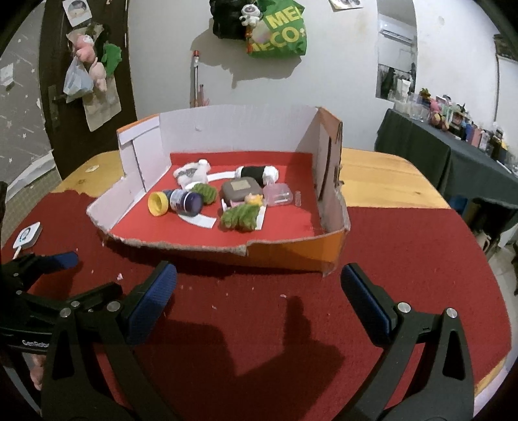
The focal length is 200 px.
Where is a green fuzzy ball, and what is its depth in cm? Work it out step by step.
Location: (209, 193)
Opposite edges: (197, 184), (215, 201)
Span in the image = √((215 - 197)² + (201 - 184)²) = 25 px
Physical span ≈ 3.3 cm
Depth = focal length · physical span / span in the image = 200 · 3.3 / 25 = 26.4 cm
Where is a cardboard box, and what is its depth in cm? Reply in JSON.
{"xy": [299, 139], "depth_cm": 29.5}
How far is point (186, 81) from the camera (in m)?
1.10
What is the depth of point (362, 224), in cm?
21.7
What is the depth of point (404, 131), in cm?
77.9
